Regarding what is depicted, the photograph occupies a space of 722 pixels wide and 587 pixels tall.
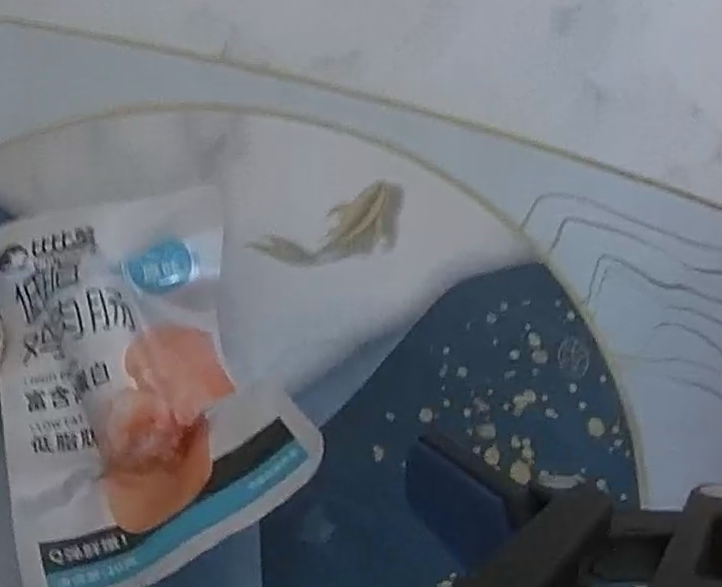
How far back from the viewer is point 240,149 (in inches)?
9.46

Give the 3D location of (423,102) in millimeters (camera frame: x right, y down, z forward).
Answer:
(24, -69, 269)

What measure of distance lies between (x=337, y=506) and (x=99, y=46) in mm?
192

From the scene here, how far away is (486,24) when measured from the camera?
1.007 ft

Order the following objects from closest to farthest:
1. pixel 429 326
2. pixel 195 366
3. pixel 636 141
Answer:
pixel 195 366 < pixel 429 326 < pixel 636 141

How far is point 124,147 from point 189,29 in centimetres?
6.9

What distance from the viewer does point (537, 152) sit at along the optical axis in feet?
0.867

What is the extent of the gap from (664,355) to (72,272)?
179mm

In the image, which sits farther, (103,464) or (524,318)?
(524,318)

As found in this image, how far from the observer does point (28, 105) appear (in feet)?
0.778

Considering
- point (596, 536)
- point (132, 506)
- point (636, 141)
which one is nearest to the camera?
point (596, 536)

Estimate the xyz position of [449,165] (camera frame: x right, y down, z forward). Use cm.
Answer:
(3.1, -4.3, 25.2)

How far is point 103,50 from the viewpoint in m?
0.259

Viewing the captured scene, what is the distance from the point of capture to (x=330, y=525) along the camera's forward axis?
0.577ft

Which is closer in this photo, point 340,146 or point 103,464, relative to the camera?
point 103,464

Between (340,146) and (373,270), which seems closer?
(373,270)

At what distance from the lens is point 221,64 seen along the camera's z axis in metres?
0.264

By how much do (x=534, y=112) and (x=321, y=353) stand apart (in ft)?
0.451

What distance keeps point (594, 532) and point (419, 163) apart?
18.3 cm

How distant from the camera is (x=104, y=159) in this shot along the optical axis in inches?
9.00

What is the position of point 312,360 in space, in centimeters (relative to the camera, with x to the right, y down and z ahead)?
(-1.3, 1.8, 20.1)

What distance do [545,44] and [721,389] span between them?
0.164m

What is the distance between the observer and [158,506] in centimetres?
15.5
